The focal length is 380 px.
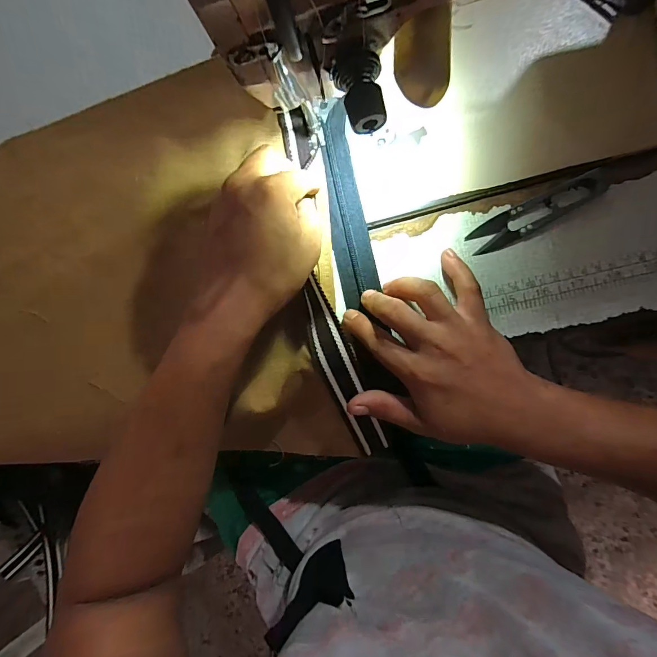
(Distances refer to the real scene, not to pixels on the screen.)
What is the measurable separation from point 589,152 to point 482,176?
8.0 cm

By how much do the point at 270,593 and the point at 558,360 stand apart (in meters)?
0.871

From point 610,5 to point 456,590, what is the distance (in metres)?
0.437

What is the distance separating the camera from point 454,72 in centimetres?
30.0

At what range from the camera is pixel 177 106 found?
324 millimetres

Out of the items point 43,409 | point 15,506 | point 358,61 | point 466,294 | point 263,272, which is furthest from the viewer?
point 15,506

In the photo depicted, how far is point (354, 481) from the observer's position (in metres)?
0.449

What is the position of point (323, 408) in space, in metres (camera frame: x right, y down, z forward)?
(-0.004, 0.064, 0.305)

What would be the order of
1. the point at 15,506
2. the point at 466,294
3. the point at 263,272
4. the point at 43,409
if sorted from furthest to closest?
the point at 15,506 → the point at 43,409 → the point at 466,294 → the point at 263,272

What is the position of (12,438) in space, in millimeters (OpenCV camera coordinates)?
(-371, 129, 446)

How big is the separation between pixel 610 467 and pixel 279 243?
264mm

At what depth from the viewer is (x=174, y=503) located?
0.856ft

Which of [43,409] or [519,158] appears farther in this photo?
[43,409]

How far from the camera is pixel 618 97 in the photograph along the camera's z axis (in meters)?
0.286

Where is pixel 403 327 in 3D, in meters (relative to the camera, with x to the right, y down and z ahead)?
(0.051, -0.001, 0.259)

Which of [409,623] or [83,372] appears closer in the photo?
[409,623]

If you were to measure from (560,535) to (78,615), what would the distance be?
0.442 m

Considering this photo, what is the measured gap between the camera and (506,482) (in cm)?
39.1

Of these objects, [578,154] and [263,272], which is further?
[578,154]

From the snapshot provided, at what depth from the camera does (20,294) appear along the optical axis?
1.476 feet

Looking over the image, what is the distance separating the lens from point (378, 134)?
1.007 ft

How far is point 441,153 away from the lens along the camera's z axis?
30.3cm

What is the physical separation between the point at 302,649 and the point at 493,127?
1.306 feet
